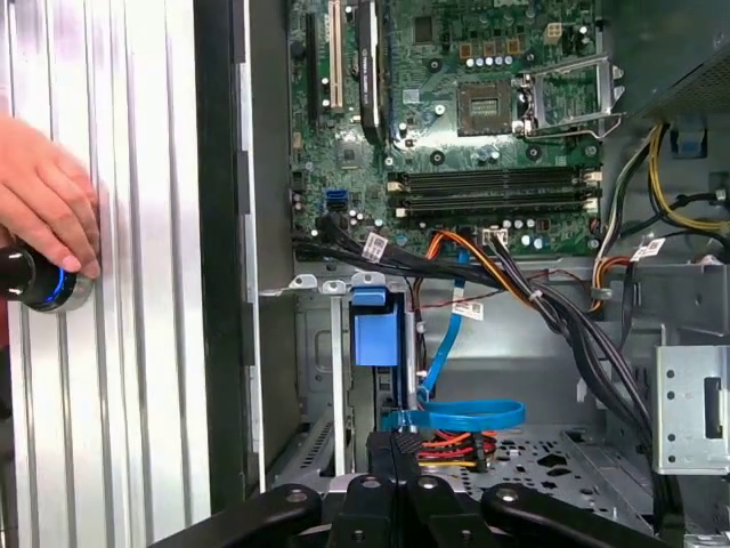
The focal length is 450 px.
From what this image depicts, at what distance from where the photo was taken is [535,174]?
1.137 feet

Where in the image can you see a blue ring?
[58,288]

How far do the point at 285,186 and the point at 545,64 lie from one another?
8.85 inches

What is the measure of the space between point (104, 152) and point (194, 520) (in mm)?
352

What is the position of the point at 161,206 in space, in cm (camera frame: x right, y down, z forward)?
(-18.4, -6.7, 41.4)

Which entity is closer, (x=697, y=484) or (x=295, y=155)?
(x=697, y=484)

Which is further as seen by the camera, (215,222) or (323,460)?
(323,460)

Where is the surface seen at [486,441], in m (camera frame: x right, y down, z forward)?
(0.067, 0.087, 0.243)

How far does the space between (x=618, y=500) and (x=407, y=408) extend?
0.450 feet

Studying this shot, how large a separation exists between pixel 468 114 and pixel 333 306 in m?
0.214

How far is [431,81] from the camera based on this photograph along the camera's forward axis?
363 millimetres

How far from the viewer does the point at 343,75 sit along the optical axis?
0.365 meters

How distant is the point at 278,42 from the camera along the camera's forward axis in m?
0.347

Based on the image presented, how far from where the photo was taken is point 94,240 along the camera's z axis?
16.21 inches

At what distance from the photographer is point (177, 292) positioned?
41.3cm

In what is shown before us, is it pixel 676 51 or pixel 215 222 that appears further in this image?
pixel 676 51

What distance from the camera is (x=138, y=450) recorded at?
0.418 meters

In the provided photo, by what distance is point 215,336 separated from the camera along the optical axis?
0.732ft
